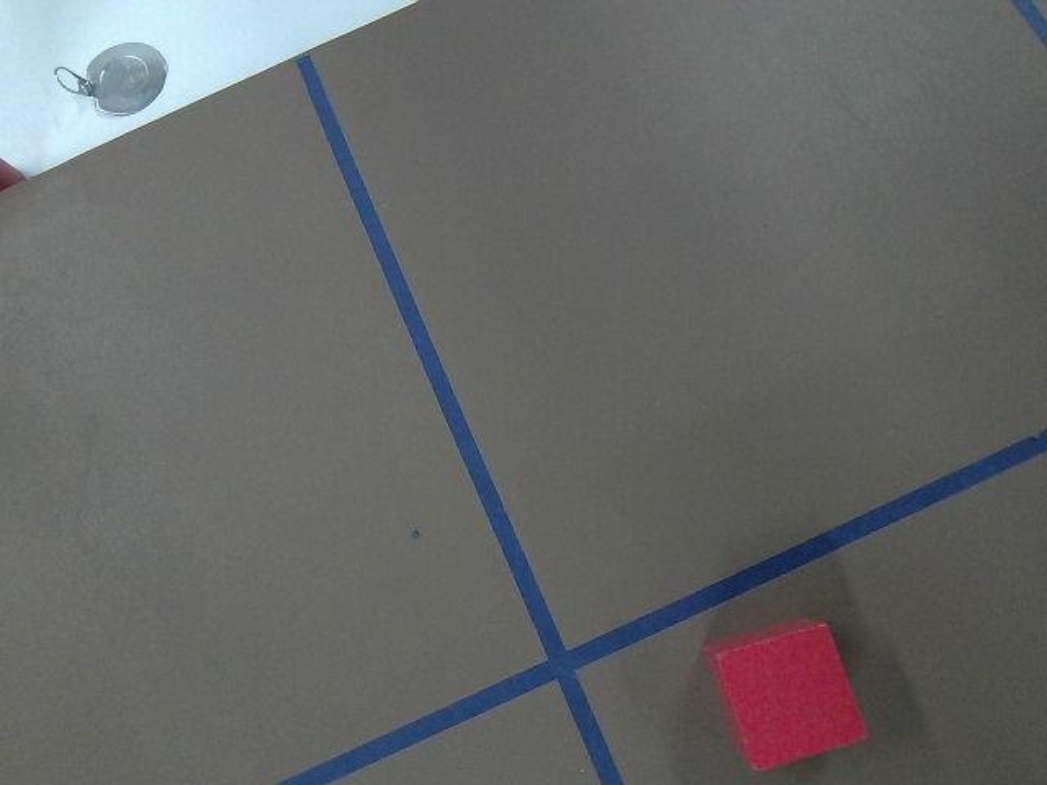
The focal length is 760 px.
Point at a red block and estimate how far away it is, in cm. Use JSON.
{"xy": [779, 674], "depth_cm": 33.0}
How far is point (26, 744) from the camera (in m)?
0.40
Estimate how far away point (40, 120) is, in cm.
59.0
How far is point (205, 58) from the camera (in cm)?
58.5
